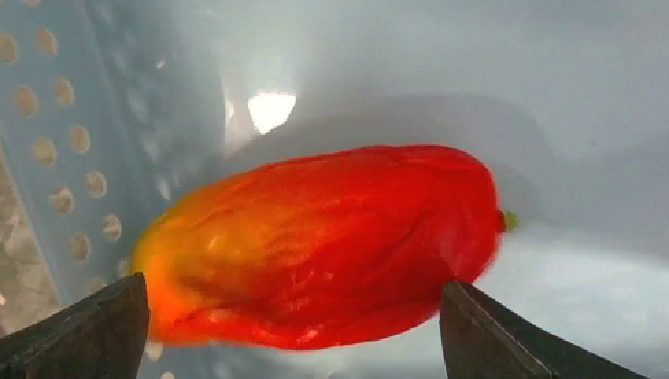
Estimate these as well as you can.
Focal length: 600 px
Depth check: is pixel <431, 155> in front of pixel <555, 322> from the camera's point of view?
yes

Checking: how far is pixel <558, 120> from my camera right now? Use millimeters.
approximately 169 mm

Say the depth of pixel <458, 197>. Use millimeters.
approximately 145 mm

How far back from the lens is pixel <325, 199>? Use millimeters.
approximately 144 mm

Pixel <595, 227> and pixel <425, 250>: which is further from the camera?
pixel <595, 227>

